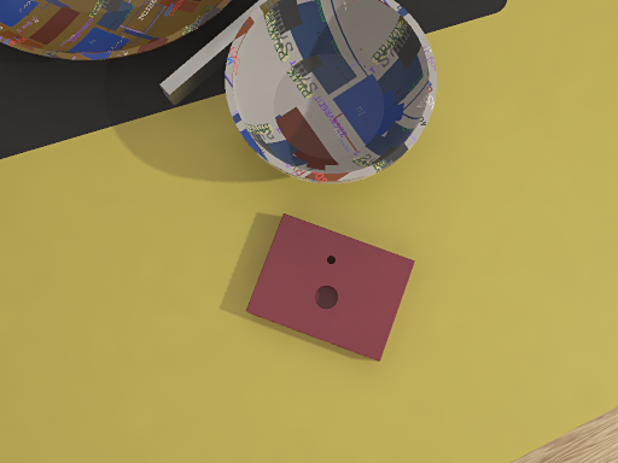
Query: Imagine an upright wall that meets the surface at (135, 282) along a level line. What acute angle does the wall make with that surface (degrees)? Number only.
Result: 90
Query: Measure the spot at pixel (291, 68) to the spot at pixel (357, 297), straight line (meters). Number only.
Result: 0.16
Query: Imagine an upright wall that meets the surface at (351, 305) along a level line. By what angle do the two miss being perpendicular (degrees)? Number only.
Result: 0
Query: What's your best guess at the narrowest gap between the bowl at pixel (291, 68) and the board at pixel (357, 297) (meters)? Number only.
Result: 0.03
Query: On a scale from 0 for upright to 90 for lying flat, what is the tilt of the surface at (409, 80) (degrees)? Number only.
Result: 28
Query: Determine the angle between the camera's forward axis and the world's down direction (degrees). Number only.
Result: 11
